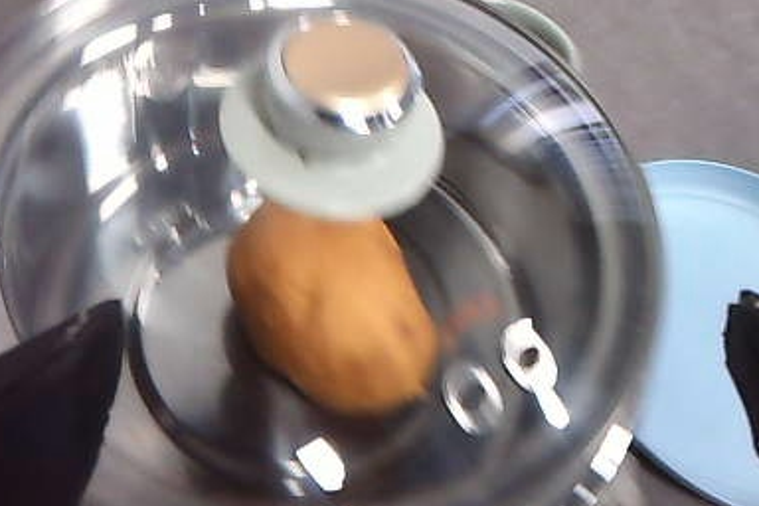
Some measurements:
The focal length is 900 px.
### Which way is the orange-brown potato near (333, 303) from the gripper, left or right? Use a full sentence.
Measured against the claw, the orange-brown potato near (333, 303) lies left.

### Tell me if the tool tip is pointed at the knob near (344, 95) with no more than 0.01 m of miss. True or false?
false

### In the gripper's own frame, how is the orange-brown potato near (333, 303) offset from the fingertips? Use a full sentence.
Using the gripper's own axes, the move from the fingertips to the orange-brown potato near (333, 303) is 1.3 in left, 3.7 in down and 6.4 in forward.

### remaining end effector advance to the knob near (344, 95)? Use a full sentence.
For the fingertips to be even with the knob near (344, 95), the arm must advance 5.4 in.

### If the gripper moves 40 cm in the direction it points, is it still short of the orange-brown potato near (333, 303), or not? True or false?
false

